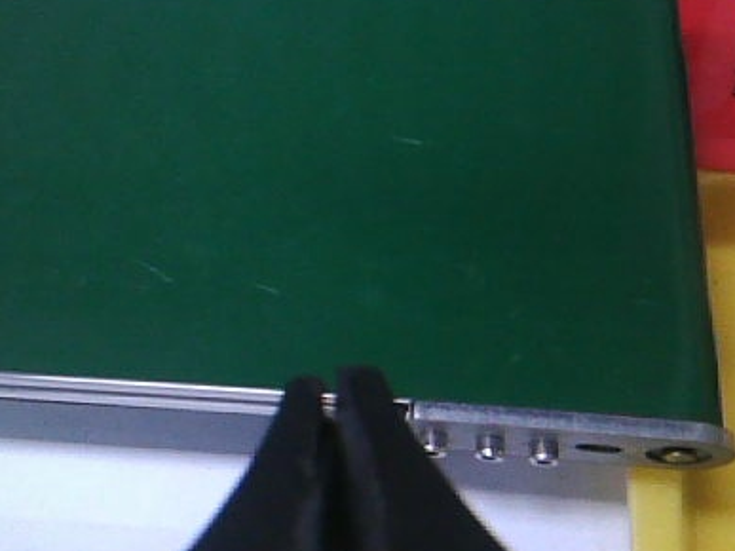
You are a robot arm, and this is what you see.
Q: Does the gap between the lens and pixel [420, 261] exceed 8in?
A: Yep.
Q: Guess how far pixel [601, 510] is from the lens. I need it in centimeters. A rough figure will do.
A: Close to 30cm.
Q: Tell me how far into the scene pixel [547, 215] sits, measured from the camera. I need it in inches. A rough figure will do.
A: 10in.
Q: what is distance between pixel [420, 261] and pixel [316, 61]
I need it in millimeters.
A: Somewhere around 77mm.
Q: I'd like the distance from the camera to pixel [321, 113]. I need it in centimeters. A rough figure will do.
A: The depth is 28cm.
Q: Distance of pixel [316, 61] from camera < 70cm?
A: Yep.
